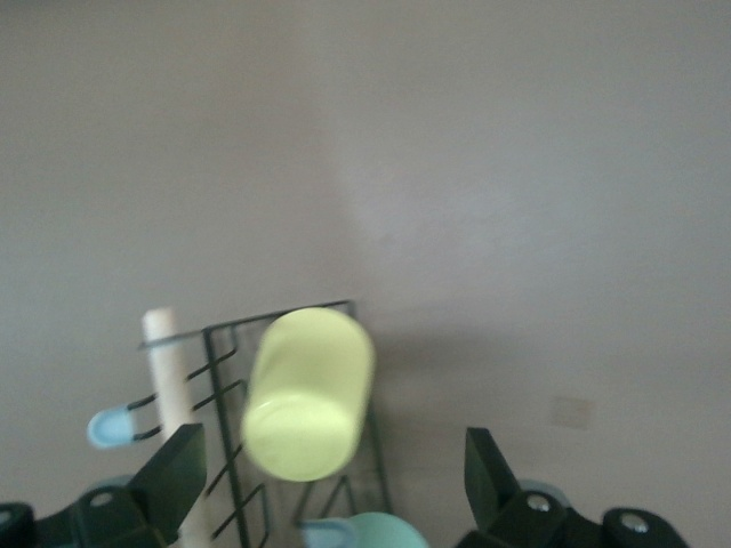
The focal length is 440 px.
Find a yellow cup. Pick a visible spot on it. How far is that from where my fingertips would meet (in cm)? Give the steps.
Where the fingertips would meet: at (339, 436), depth ≈ 16.4 cm
Yellow cup: at (307, 393), depth ≈ 18.9 cm
Forward = object depth − fingertip depth = 18.9 − 16.4 = 2.5 cm
Right of the fingertips ≈ -1.5 cm
Down from the fingertips ≈ -0.9 cm
Total distance = √(forward² + right² + down²) = √(2.5² + (-1.5)² + (-0.9)²) = 3.1 cm
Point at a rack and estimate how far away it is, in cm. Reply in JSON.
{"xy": [210, 362], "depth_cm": 37.5}
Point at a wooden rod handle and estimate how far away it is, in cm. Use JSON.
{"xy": [173, 388], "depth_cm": 20.4}
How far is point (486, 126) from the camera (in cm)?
35.7
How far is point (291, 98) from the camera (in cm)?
37.9
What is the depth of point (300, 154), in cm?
37.8
